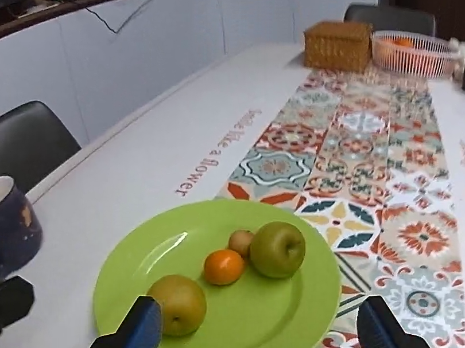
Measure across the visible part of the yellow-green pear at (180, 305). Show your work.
Real span ≈ 5.1 cm
Opposite edges: (169, 274), (191, 334)
Apparent span = √((191 − 169)² + (334 − 274)²) = 64 px
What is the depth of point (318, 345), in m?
0.253
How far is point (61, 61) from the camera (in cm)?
97.0
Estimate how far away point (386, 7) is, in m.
1.177
